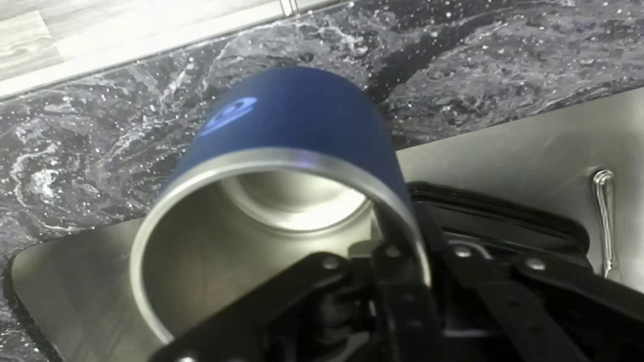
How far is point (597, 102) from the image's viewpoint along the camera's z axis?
393mm

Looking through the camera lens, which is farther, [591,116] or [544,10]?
[591,116]

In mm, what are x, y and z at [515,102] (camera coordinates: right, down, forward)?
(111, -45, 252)

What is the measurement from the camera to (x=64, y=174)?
0.878ft

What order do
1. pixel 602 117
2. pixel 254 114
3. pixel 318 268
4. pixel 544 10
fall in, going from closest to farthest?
1. pixel 318 268
2. pixel 254 114
3. pixel 544 10
4. pixel 602 117

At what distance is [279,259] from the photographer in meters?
0.212

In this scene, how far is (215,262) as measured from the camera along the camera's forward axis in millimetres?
188

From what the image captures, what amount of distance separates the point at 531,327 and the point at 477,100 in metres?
0.186

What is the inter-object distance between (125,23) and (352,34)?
126 mm

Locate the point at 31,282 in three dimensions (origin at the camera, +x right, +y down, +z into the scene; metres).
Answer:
(-0.213, 0.074, 0.327)

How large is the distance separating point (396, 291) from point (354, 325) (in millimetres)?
30

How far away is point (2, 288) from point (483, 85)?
1.103 ft

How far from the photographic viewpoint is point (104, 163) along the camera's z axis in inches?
10.43

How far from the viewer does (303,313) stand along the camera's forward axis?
106mm

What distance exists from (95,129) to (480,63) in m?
0.220

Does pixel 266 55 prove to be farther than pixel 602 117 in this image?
No

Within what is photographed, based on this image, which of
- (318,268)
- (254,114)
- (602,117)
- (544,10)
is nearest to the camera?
(318,268)

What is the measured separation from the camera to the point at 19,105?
249 mm

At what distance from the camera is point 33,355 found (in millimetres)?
328

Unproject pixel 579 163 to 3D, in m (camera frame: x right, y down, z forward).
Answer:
(0.246, -0.016, 0.423)

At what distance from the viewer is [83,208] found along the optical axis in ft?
0.912

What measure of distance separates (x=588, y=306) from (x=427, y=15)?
17.2 cm
